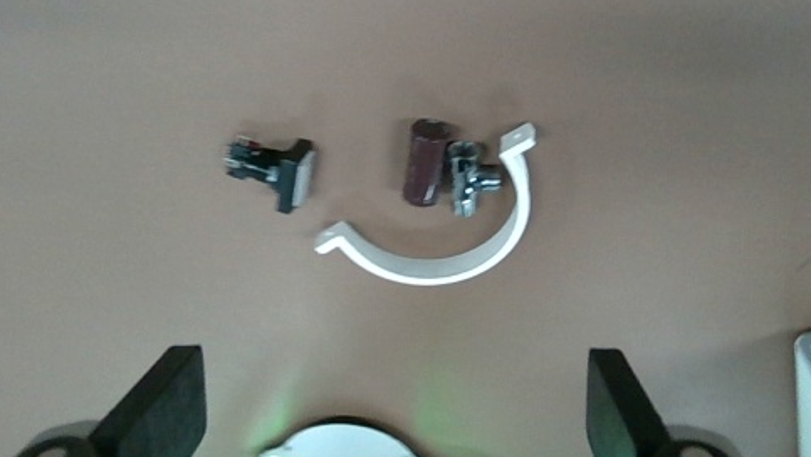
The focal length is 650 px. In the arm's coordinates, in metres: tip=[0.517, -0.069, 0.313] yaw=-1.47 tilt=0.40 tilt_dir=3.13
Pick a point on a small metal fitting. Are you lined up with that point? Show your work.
Small metal fitting: at (470, 177)
Going straight down, the gripper lands at: (440, 14)
Gap right in the image ≈ 0.021 m
Gap up in the image ≈ -0.121 m
Image right, in the arm's axes = (cos(yaw), sin(yaw)) = (cos(-1.47), sin(-1.47)) = (0.101, -0.995)
Image up, in the arm's axes = (-sin(yaw), cos(yaw)) = (0.995, 0.101)
Move = gap right * image right + gap up * image up = 0.021 * (0.101, -0.995) + (-0.121) * (0.995, 0.101) = (-0.118, -0.033) m
Target = tip + move = (0.517, -0.069) + (-0.118, -0.033) = (0.399, -0.102) m
Distance to move = sqrt((-0.118)^2 + (-0.033)^2) = 0.123 m
Lined up (within 0.02 m)? 0.123 >= 0.02, so no
